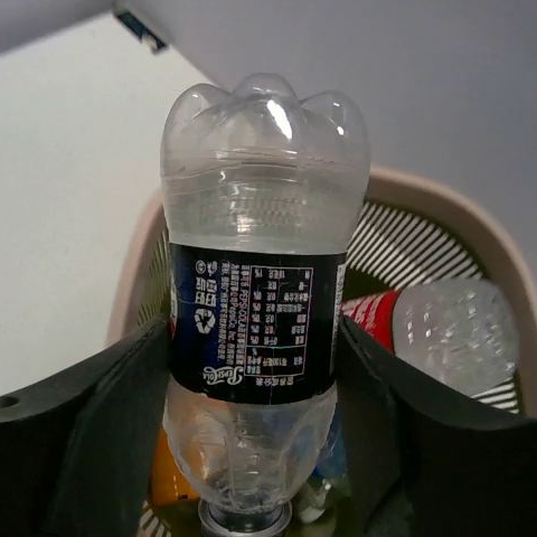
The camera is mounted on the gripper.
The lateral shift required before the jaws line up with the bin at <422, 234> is 11.7 cm to the right.
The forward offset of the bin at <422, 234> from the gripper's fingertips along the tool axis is 14.8 cm.
